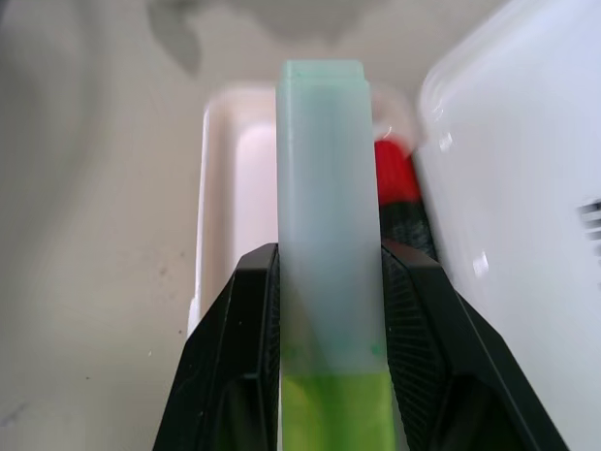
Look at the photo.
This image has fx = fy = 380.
Quick one: depth of the spot at column 196, row 206?
Answer:
146 millimetres
Depth estimate for the highlighter at pixel column 327, row 274, please.
Answer:
88 millimetres
What's the camera's distance to the spot at column 385, row 327?
Answer:
86 millimetres
closest to cam between the spot at column 233, row 281 and the spot at column 343, row 68?
Answer:
the spot at column 233, row 281
Estimate depth: the spot at column 405, row 175.
Answer:
154 millimetres
Which is closer: the spot at column 322, row 373, the spot at column 431, row 399?
Answer:
the spot at column 431, row 399
What's the spatial distance between the spot at column 196, row 206 and the highlighter at pixel column 327, row 274?
Answer:
77 millimetres
